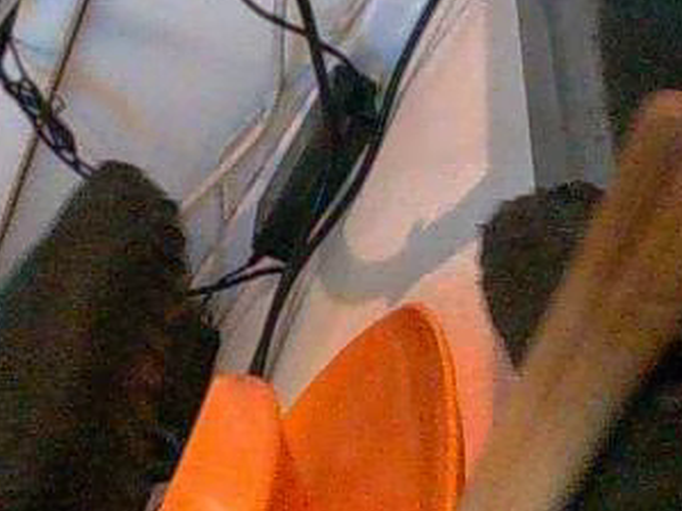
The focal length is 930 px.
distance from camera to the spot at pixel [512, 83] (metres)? 0.414 m
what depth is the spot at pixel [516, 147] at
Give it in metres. 0.385 m
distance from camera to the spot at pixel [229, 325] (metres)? 0.731 m
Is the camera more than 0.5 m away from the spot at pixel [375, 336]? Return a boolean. false
